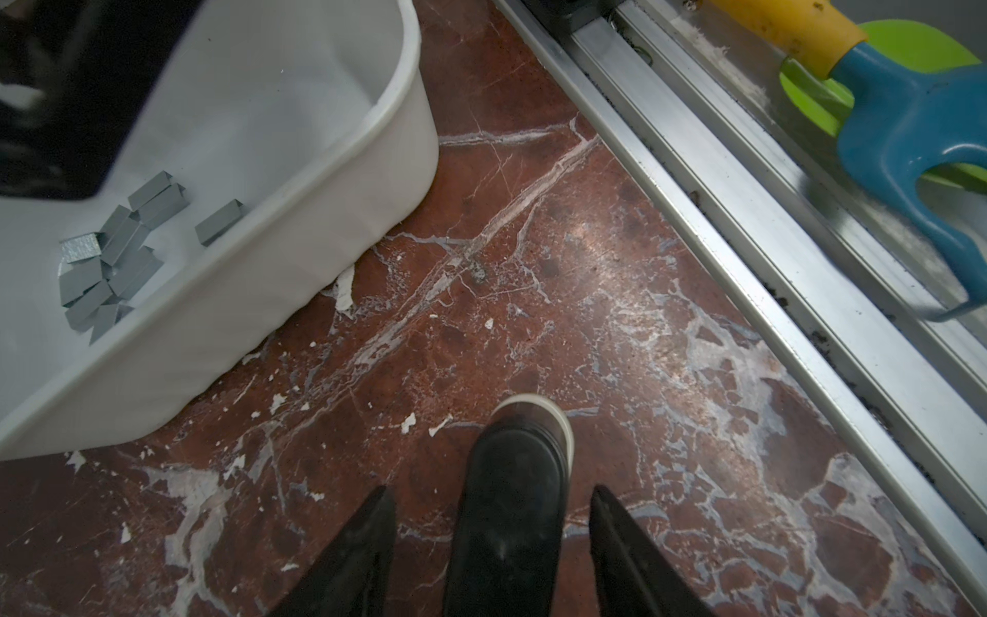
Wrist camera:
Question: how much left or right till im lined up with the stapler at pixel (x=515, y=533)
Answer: Right 0.7 cm.

